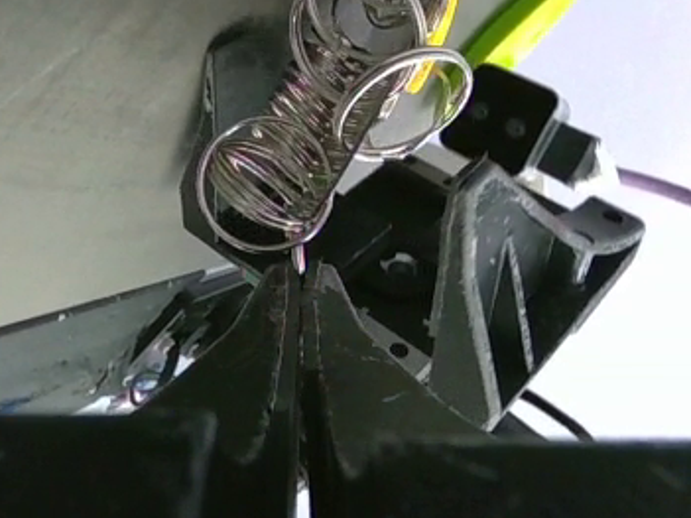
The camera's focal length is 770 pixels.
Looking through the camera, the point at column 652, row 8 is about 725mm away.
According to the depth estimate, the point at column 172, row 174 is 274mm from the camera.
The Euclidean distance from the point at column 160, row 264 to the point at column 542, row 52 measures 516mm.
